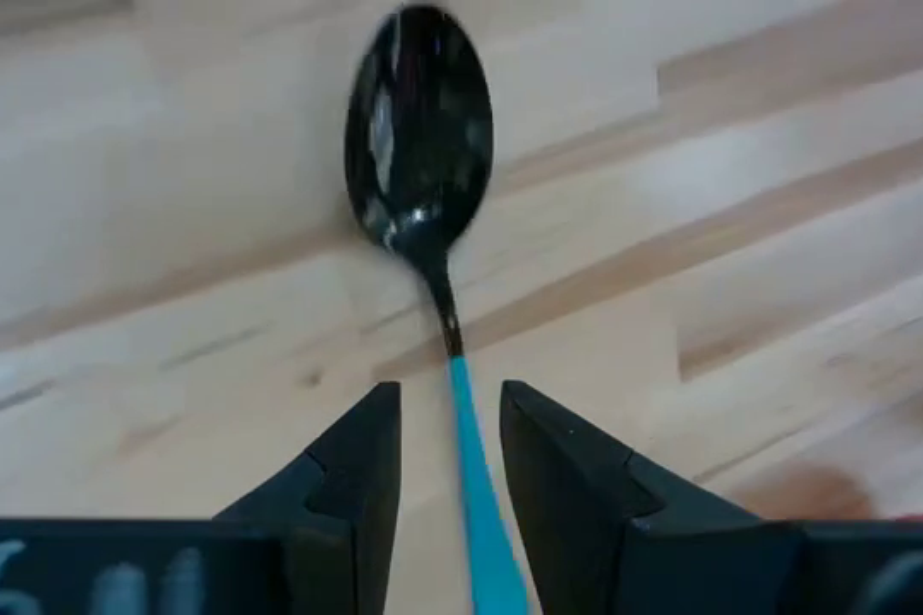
(1) find the forward offset of the handle @ <467, 453> from the fingertips along the tool axis
1: 9 centimeters
2: 6 centimeters
Solution: 2
(2) Compute the up-down displacement of the handle @ <467, 453> from the gripper's pointing axis in the tool frame.
1: 5 centimeters up
2: 5 centimeters down
Solution: 2
(3) How far to the side of the end effector does the handle @ <467, 453> lie? No need to be exact.
Solution: 1 centimeter right
